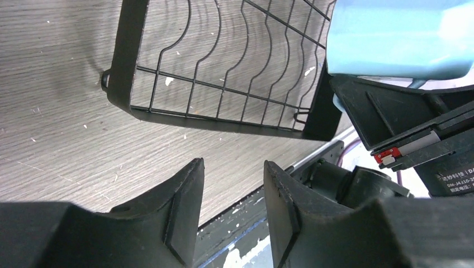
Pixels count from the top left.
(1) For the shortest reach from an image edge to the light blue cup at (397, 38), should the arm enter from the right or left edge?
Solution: right
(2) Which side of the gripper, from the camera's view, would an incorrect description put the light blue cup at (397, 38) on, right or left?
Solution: left
